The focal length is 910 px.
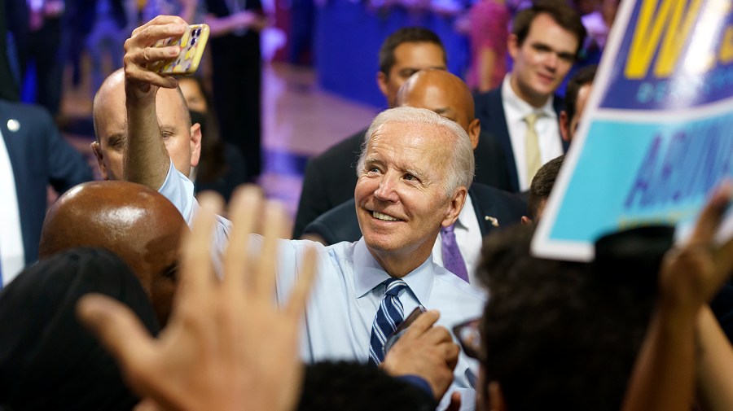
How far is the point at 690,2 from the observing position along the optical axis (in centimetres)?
123

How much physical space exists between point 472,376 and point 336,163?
1.68m

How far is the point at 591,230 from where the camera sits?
115cm

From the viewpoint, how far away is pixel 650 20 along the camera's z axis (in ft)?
4.06

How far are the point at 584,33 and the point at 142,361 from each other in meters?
4.24

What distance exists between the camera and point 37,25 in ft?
31.7

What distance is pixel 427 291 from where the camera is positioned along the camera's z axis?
2.57 m

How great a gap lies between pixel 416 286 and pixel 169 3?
6.42 meters

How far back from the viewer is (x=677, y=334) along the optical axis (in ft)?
3.47

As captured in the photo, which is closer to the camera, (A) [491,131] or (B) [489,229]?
(B) [489,229]

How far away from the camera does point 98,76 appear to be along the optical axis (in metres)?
11.9

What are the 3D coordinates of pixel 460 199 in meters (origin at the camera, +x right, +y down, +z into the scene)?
(0.29, -0.02, 2.80)

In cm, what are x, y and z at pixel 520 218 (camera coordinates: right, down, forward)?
(58, 5, 338)

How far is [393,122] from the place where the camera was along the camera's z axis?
9.01ft

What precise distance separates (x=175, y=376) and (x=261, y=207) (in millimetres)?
260

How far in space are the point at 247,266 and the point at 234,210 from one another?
0.07 meters

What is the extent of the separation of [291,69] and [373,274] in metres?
13.6

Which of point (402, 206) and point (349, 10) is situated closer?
point (402, 206)

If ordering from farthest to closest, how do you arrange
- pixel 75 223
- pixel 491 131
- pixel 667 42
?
pixel 491 131 > pixel 75 223 > pixel 667 42

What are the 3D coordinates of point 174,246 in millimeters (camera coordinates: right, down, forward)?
(-388, 82, 1830)

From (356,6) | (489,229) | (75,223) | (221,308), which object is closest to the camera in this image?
(221,308)

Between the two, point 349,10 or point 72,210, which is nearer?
point 72,210

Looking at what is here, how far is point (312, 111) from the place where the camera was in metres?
12.1
